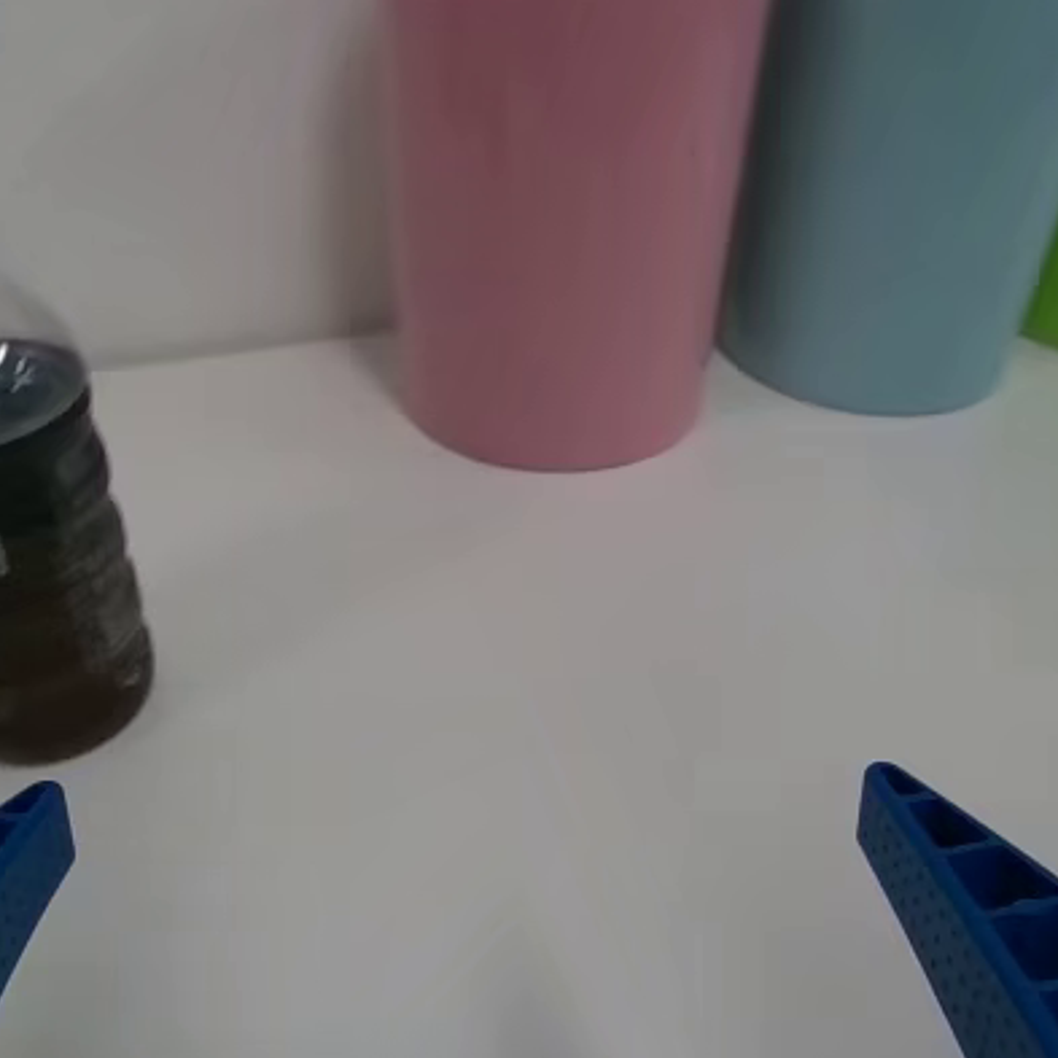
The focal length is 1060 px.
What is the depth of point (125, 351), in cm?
56.7
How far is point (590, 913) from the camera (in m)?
0.29
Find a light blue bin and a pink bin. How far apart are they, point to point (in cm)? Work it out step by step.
Light blue bin: pixel (930, 98), depth ≈ 44.3 cm
Pink bin: pixel (572, 114), depth ≈ 39.4 cm
Offset across the image ≈ 15.8 cm
Depth offset = 44.3 - 39.4 = 4.9 cm
Distance = sqrt(offset across the image^2 + depth offset^2) = sqrt(15.8^2 + 4.9^2) = 16.5 cm
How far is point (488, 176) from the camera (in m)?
0.42
